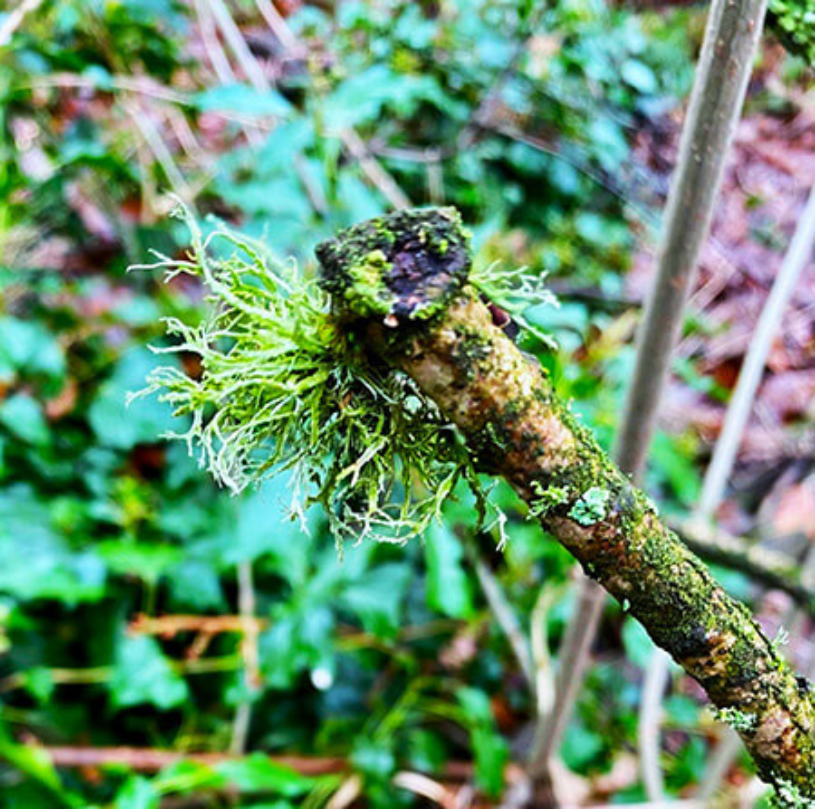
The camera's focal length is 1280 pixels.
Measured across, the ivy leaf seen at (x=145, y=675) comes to forty-three millimetres.
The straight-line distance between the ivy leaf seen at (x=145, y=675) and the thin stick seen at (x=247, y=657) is fifty-five millimetres.
